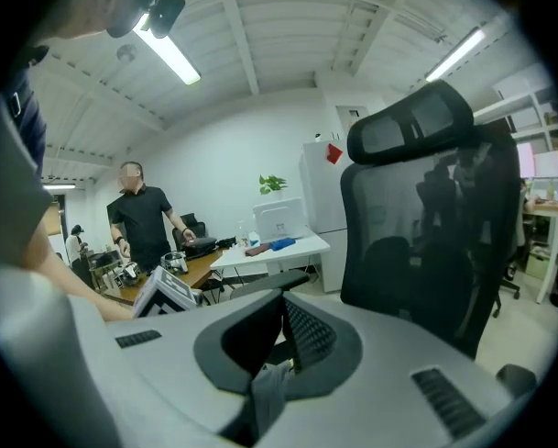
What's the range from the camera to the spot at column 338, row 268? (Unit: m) I'd estimate 1.245 m.
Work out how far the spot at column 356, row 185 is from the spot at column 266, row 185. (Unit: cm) About 78.7 cm, straight-line.
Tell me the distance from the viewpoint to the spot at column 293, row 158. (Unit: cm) The spot at column 293, row 158 sits about 163.9 cm away.
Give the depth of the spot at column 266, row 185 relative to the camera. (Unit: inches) Approximately 43.0 in.
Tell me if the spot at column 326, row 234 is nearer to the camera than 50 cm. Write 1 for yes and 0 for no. 0
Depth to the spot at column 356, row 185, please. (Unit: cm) Roughly 41.9 cm from the viewpoint.
